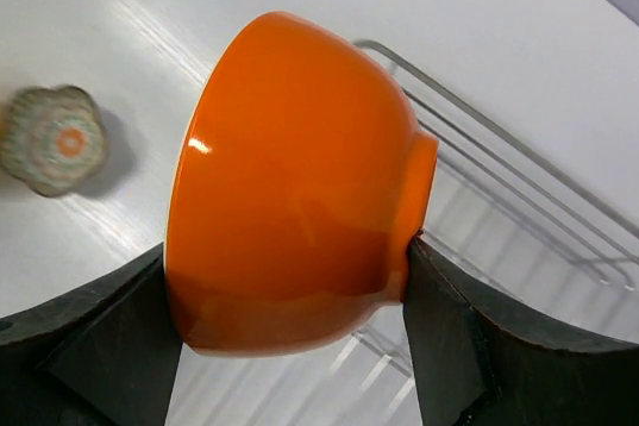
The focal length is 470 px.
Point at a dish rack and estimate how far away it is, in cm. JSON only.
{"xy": [331, 408], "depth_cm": 41.7}
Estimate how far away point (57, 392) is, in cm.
7.1
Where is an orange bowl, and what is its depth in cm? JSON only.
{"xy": [307, 161], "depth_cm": 11.3}
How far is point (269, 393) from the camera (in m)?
0.421
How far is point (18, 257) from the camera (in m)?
0.438
